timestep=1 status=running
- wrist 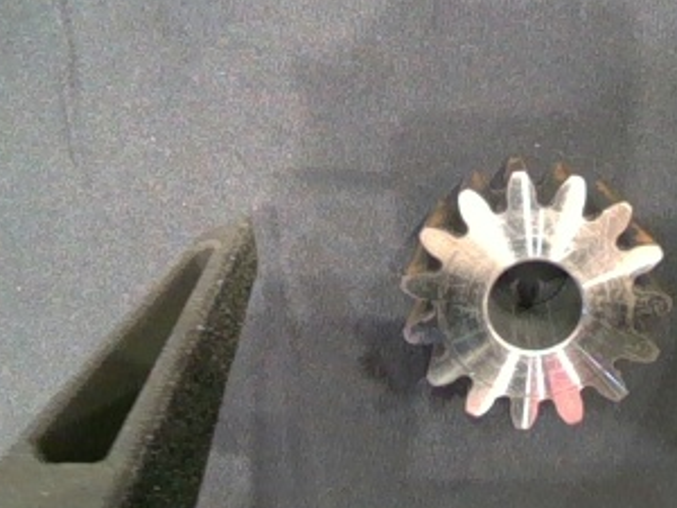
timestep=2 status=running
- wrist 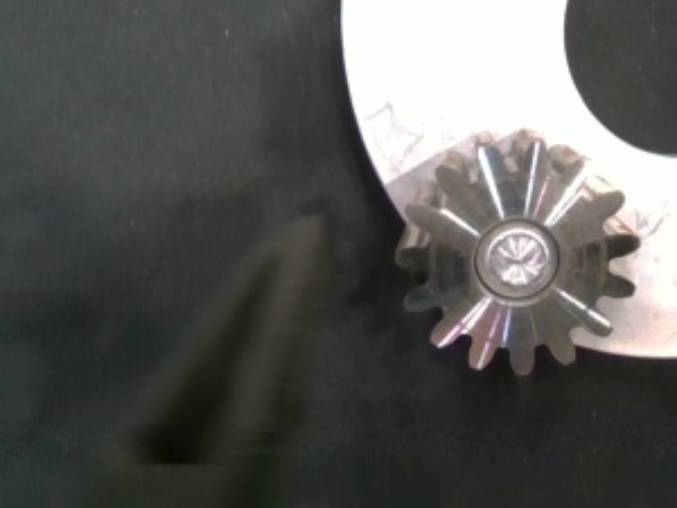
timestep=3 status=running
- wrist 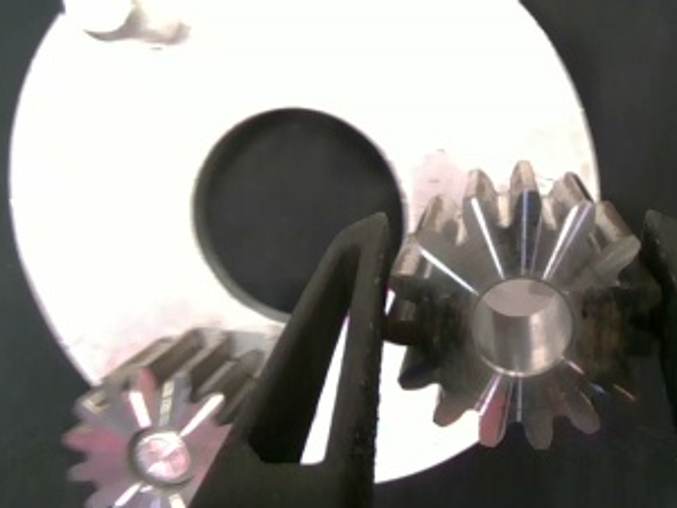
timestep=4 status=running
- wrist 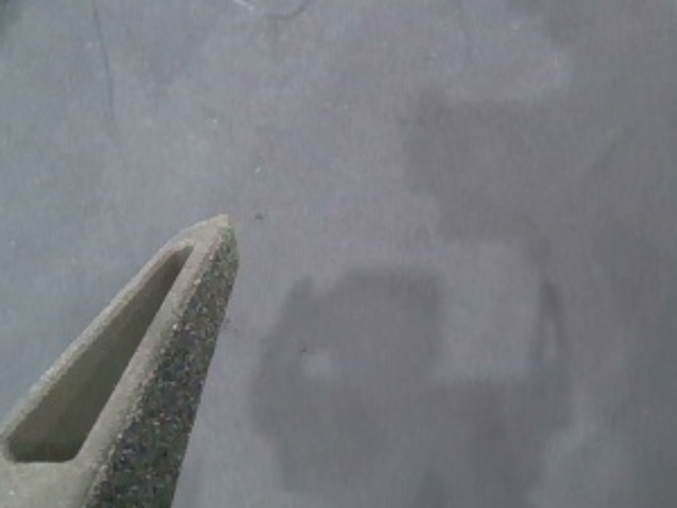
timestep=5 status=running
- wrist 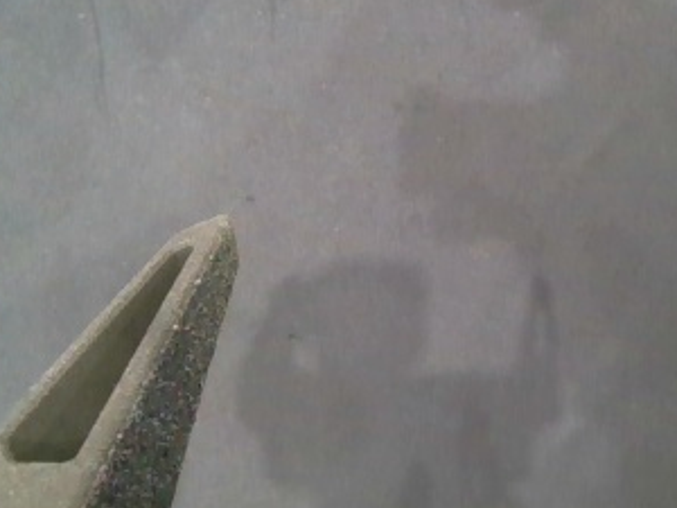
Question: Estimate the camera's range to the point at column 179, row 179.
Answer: The point at column 179, row 179 is at a depth of 304 millimetres.

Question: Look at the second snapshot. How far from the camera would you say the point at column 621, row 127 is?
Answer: The distance between the lens and the point at column 621, row 127 is 146 millimetres.

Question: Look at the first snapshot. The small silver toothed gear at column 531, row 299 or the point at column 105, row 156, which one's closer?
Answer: Of the point at column 105, row 156 and the small silver toothed gear at column 531, row 299, the camera is closer to the small silver toothed gear at column 531, row 299.

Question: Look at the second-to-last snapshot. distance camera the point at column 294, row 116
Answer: The z-distance from the camera to the point at column 294, row 116 is 306 millimetres.

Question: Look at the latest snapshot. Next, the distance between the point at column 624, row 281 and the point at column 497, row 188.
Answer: Taking depth into account, the point at column 624, row 281 and the point at column 497, row 188 are 67 millimetres apart.

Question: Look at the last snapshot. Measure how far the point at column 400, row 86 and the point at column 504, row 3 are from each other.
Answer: The direct distance between the point at column 400, row 86 and the point at column 504, row 3 works out to 55 millimetres.

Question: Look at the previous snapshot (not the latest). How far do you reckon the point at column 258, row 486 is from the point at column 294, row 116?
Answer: The point at column 258, row 486 and the point at column 294, row 116 sit about 153 millimetres from each other.

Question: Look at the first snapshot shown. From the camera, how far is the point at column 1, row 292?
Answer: Seen from the camera, the point at column 1, row 292 lies at a depth of 158 millimetres.

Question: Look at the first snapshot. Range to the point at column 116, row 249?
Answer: The point at column 116, row 249 appears at a camera distance of 151 millimetres.

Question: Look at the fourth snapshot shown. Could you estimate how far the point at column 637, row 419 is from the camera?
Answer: Measured from the camera, the point at column 637, row 419 is 297 millimetres away.

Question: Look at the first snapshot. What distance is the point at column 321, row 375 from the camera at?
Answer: The camera is separated from the point at column 321, row 375 by 149 millimetres.

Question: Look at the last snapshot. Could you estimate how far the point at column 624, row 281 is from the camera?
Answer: The camera sees the point at column 624, row 281 at a depth of 296 millimetres.

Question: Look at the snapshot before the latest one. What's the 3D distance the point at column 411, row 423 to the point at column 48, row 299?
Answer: The point at column 48, row 299 lies at a distance from the point at column 411, row 423 of about 155 millimetres.

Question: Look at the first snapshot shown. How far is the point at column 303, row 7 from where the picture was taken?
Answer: In camera coordinates, the point at column 303, row 7 has a depth of 133 millimetres.

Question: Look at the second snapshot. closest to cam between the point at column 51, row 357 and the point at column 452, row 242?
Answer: Comparing the point at column 51, row 357 and the point at column 452, row 242, the smaller distance from the camera belongs to the point at column 452, row 242.

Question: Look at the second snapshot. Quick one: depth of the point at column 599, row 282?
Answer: The camera is separated from the point at column 599, row 282 by 116 millimetres.

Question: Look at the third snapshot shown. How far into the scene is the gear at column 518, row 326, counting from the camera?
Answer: From where the picture was taken, the gear at column 518, row 326 is about 102 millimetres away.

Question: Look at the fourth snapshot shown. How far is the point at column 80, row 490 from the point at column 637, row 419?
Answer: The point at column 637, row 419 lies at a distance from the point at column 80, row 490 of about 272 millimetres.

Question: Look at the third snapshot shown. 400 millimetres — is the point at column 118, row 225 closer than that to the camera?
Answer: Yes

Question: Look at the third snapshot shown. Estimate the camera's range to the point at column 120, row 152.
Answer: Along the camera's viewing axis, the point at column 120, row 152 is 177 millimetres out.

